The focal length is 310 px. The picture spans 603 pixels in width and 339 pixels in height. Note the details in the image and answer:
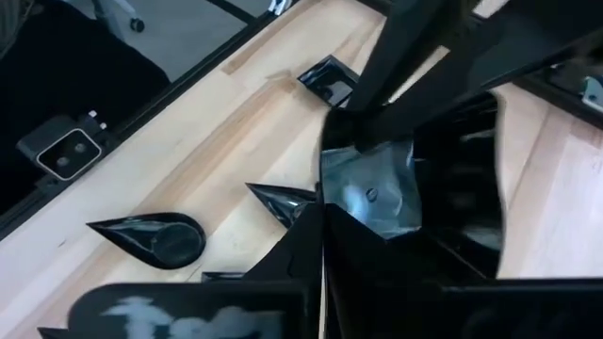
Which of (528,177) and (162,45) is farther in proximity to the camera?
(162,45)

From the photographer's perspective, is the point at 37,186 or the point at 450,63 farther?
the point at 37,186

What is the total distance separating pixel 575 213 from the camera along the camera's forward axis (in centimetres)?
33.3

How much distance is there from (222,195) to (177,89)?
147 millimetres

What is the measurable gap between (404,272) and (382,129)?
0.168ft

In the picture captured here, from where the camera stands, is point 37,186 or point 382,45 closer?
point 382,45

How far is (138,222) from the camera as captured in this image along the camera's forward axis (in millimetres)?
269

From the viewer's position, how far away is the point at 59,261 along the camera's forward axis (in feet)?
0.869

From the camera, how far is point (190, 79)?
0.368 m

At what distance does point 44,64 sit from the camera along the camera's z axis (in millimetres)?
570

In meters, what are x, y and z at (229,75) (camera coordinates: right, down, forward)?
(-0.087, -0.112, 0.377)

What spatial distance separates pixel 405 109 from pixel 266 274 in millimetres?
63

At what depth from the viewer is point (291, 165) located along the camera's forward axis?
0.328 metres

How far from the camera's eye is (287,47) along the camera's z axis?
1.339ft

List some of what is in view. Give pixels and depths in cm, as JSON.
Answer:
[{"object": "square black plate", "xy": [330, 83], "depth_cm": 37.3}]

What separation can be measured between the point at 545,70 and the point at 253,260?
0.431m

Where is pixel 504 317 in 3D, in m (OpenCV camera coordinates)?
(0.025, 0.018, 0.037)

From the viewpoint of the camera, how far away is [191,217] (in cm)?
29.3
